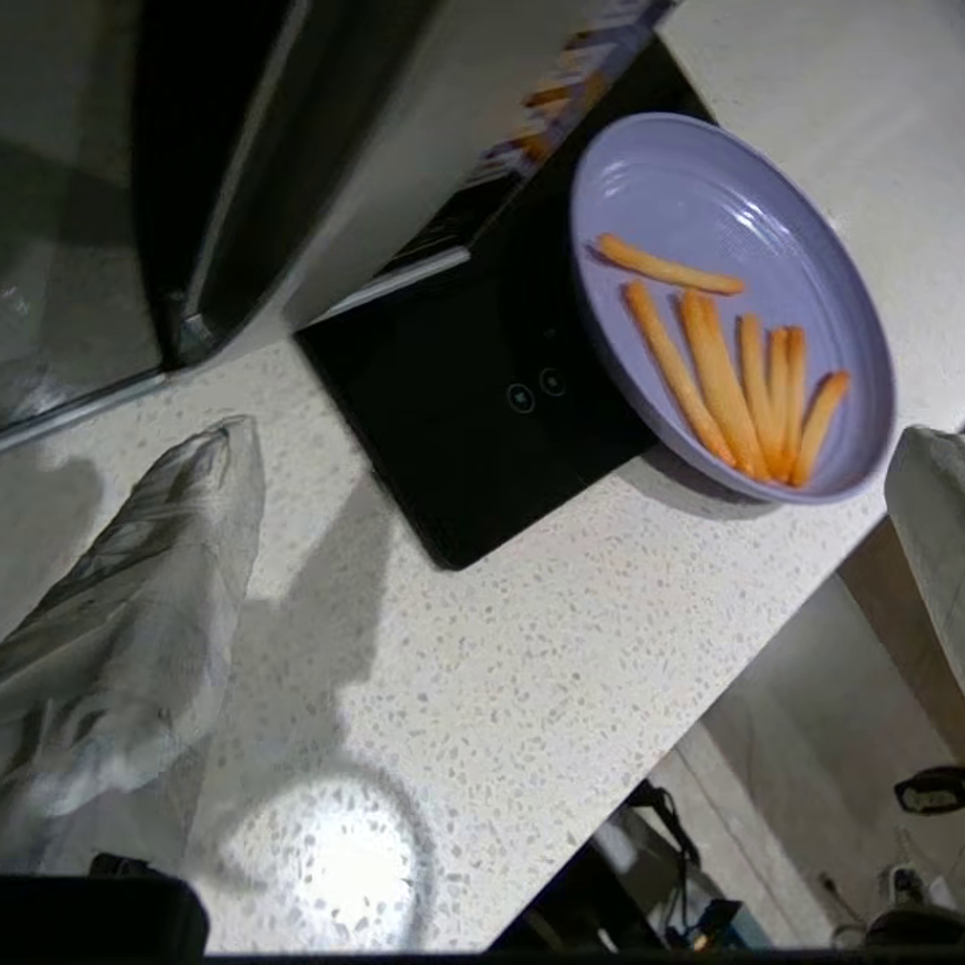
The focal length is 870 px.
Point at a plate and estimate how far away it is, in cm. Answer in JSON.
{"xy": [677, 189], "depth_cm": 41.5}
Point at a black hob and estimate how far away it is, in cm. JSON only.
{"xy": [492, 420], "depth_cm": 31.9}
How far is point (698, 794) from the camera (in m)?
1.31
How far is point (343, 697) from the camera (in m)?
0.26
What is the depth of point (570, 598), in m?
0.32
